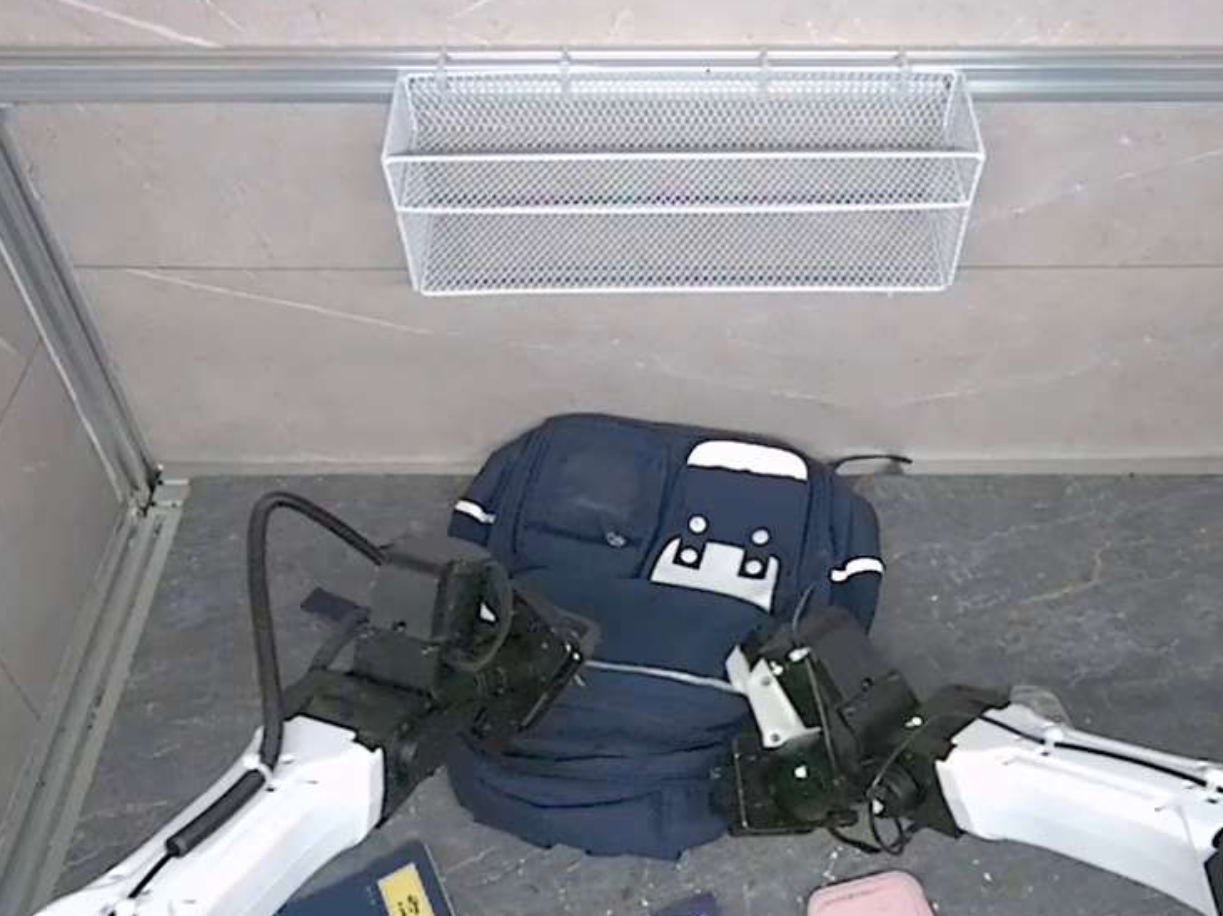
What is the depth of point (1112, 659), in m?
1.09
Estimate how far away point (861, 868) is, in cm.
95.5
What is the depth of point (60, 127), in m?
0.99
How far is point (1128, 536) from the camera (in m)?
1.19
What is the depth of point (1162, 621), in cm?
111.9
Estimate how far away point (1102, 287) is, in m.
1.11
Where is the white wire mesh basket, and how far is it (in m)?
(504, 181), 0.915 m
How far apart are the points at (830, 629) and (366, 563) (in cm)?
56.9
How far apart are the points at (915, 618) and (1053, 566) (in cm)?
15.6
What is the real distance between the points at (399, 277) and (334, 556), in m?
0.32
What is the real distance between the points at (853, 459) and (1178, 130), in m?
0.41
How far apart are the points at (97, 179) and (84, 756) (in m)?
0.49
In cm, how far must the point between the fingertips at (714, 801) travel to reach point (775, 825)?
10.6
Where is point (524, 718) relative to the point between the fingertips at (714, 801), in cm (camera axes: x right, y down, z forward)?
-13.1, -7.8, -12.4
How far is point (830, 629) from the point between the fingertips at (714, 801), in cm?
23.7
